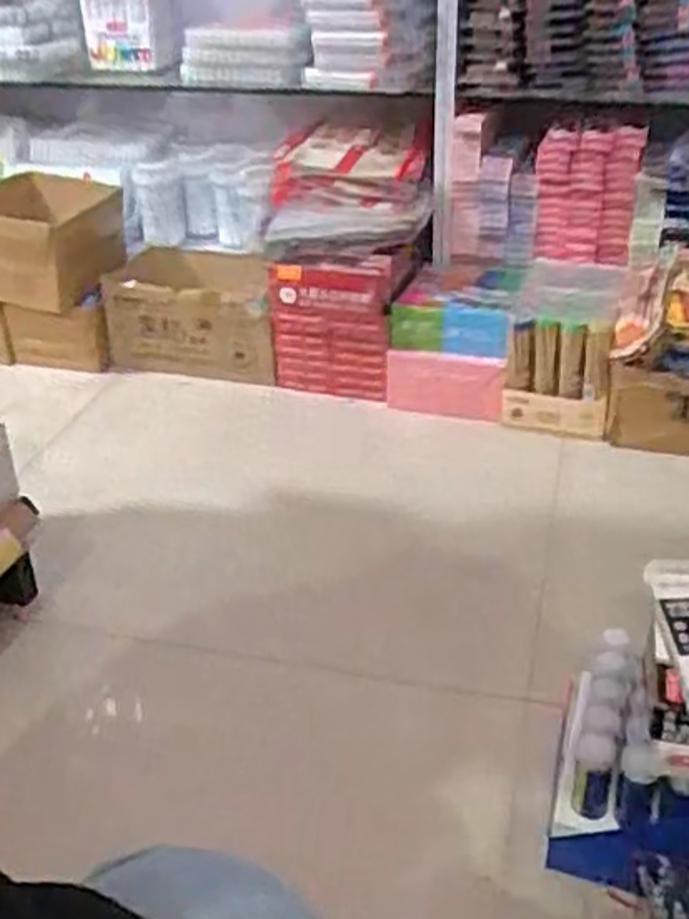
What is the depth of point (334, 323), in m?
1.619
